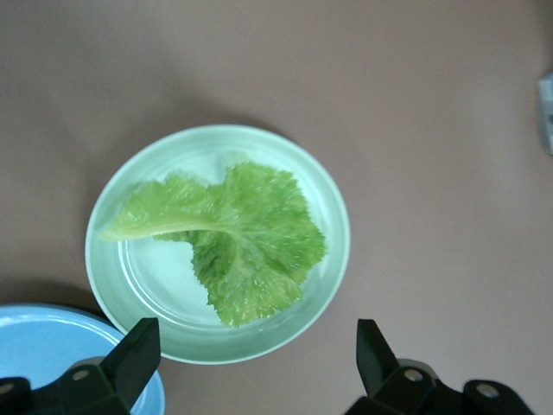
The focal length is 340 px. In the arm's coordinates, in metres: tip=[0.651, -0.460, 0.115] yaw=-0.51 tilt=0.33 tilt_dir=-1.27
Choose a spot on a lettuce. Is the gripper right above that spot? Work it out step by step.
Lettuce: at (251, 231)
Spot straight below the gripper: (233, 250)
Error right in the picture ≈ 0.015 m
Error up in the picture ≈ 0.014 m
Picture right, in the arm's axes = (cos(yaw), sin(yaw)) = (cos(-0.51), sin(-0.51)) = (0.873, -0.488)
Picture up, in the arm's axes = (-sin(yaw), cos(yaw)) = (0.488, 0.873)
Move = error right × picture right + error up × picture up = 0.015 × (0.873, -0.488) + 0.014 × (0.488, 0.873) = (0.020, 0.005) m
Target = tip + move = (0.651, -0.460) + (0.020, 0.005) = (0.671, -0.455) m
Distance to move = √(0.020² + 0.005²) = 0.021 m
Lined up (within 0.02 m)? 0.021 ≥ 0.02, so no
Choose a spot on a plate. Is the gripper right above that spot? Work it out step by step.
Plate: at (141, 278)
Spot straight below the gripper: (233, 250)
Error right in the picture ≈ -0.072 m
Error up in the picture ≈ -0.020 m
Picture right, in the arm's axes = (cos(yaw), sin(yaw)) = (cos(-0.51), sin(-0.51)) = (0.873, -0.488)
Picture up, in the arm's axes = (-sin(yaw), cos(yaw)) = (0.488, 0.873)
Move = error right × picture right + error up × picture up = -0.072 × (0.873, -0.488) + (-0.020) × (0.488, 0.873) = (-0.073, 0.018) m
Target = tip + move = (0.651, -0.460) + (-0.073, 0.018) = (0.578, -0.442) m
Distance to move = √((-0.073)² + 0.018²) = 0.075 m
Lined up (within 0.02 m)? 0.075 ≥ 0.02, so no
